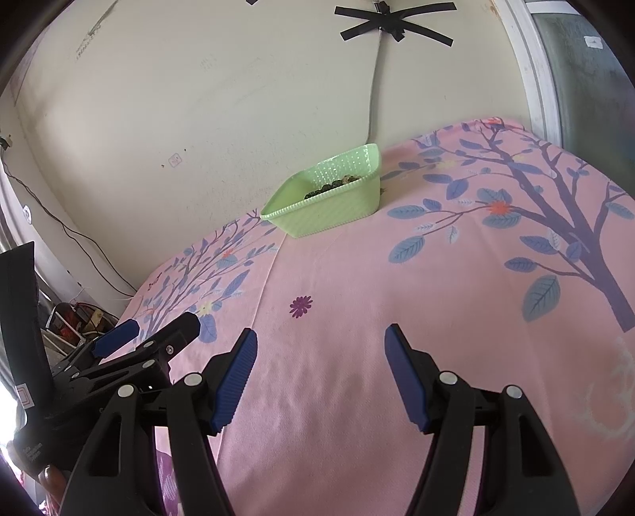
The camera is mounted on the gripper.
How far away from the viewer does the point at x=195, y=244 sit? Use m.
0.589 m
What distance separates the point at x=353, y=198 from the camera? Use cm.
27.2 cm
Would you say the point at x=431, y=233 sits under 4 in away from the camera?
no
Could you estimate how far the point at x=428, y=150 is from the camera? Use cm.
35.9 cm
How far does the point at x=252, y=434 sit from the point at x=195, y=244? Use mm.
550 mm
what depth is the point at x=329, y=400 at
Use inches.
6.1 in
